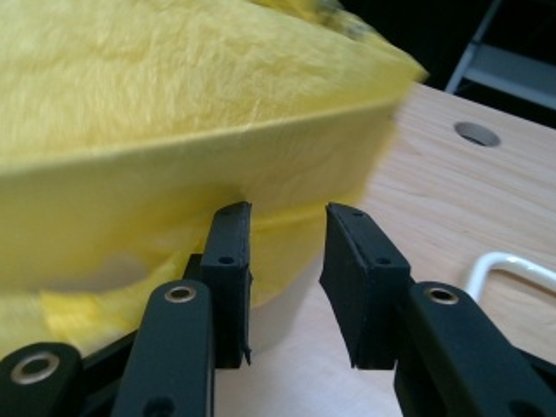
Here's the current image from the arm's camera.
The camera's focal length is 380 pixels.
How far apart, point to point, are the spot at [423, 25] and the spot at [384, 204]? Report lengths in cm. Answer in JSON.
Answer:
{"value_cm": 181.6}
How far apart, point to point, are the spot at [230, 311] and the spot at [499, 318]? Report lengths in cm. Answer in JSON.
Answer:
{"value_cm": 22.8}
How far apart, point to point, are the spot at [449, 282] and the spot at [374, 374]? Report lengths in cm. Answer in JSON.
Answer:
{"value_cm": 9.2}
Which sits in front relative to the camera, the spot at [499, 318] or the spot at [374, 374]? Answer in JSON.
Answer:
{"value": "spot at [374, 374]"}
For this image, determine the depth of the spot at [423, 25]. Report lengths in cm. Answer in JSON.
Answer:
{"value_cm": 179.8}
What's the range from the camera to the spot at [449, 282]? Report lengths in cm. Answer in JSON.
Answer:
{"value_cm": 25.7}
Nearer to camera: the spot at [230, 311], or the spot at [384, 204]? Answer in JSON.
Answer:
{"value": "spot at [230, 311]"}
